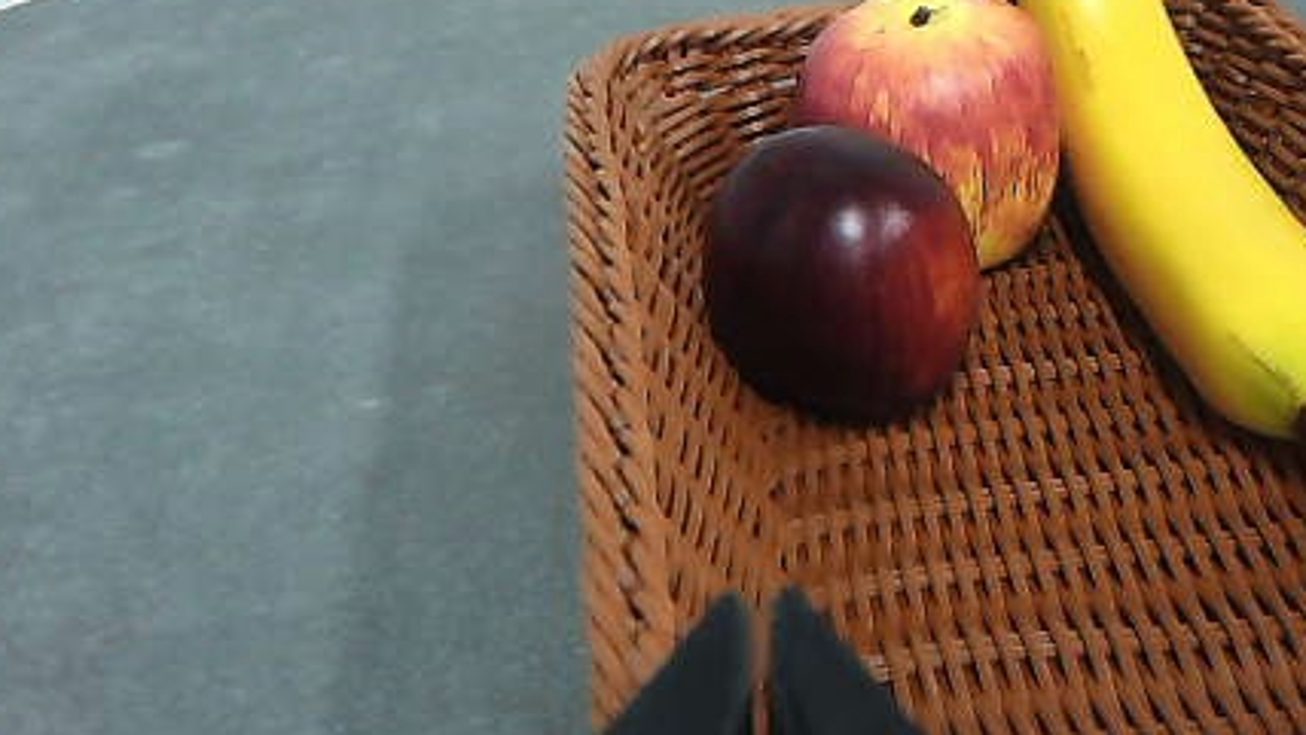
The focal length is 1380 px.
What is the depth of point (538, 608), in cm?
29.4
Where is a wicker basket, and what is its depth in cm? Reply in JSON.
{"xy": [678, 483], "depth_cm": 24.6}
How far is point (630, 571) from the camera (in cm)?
21.4
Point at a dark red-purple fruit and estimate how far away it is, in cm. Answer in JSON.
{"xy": [837, 266], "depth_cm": 29.6}
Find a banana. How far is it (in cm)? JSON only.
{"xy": [1167, 166], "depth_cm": 33.2}
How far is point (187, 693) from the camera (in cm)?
28.2
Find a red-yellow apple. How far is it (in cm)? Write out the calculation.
Position in the image: (938, 102)
Edge pixels: (845, 11), (1056, 182)
Size in pixels = sqrt((1056 - 845)^2 + (182 - 11)^2) = 272 px
Physical size: about 7.0 cm
Depth = focal length * physical size / size in pixels = 1380 * 7.0 / 272 = 35.5 cm
